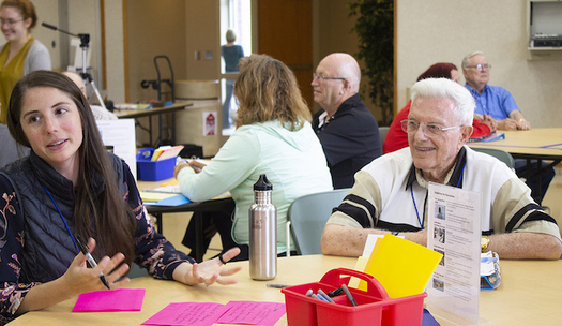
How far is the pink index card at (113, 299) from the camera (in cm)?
145.3
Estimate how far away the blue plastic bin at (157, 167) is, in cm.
323.8
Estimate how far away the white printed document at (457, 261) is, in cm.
129.8
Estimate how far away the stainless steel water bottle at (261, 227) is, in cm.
155.1
